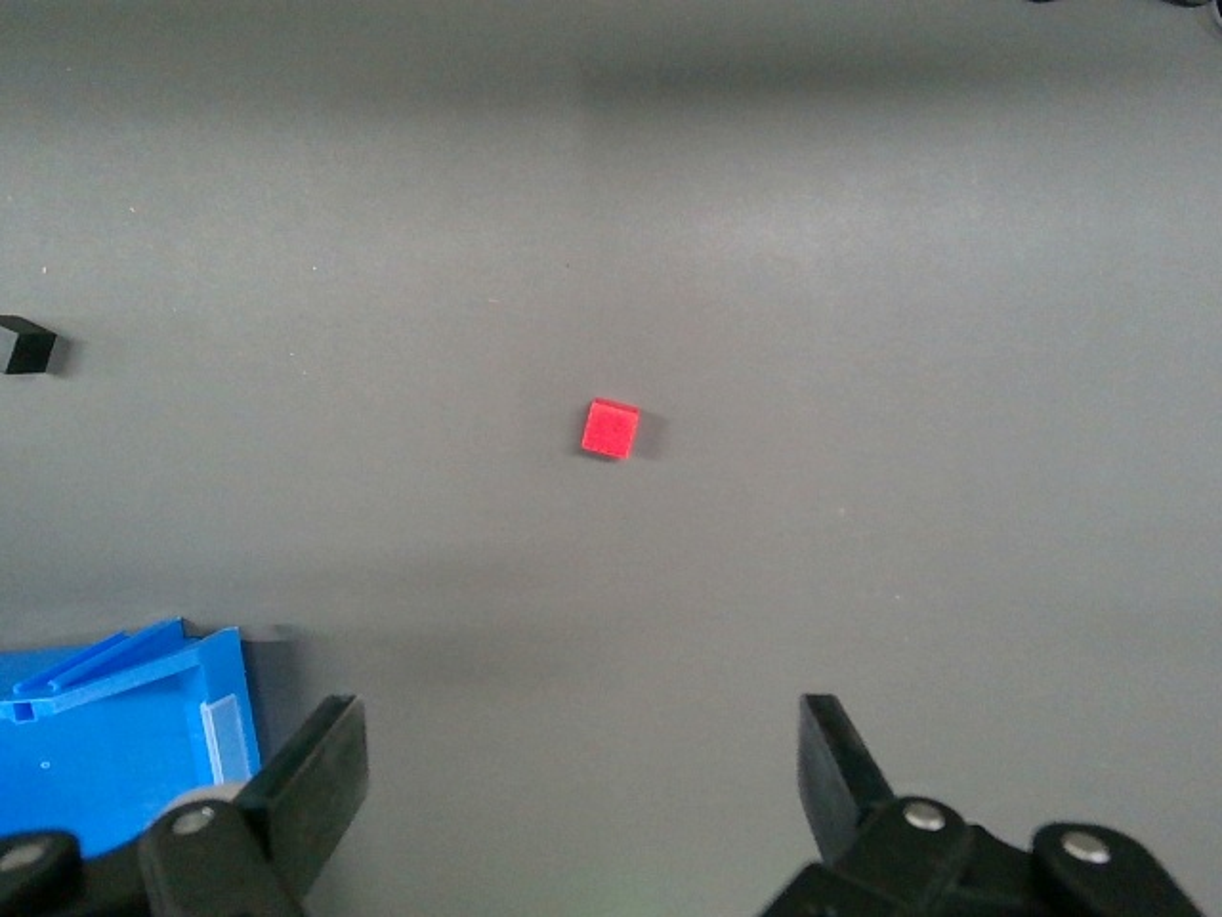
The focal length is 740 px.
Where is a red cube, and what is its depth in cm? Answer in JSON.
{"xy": [613, 421], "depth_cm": 55.5}
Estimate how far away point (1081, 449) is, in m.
0.573
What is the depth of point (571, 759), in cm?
63.0
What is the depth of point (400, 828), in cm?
64.6
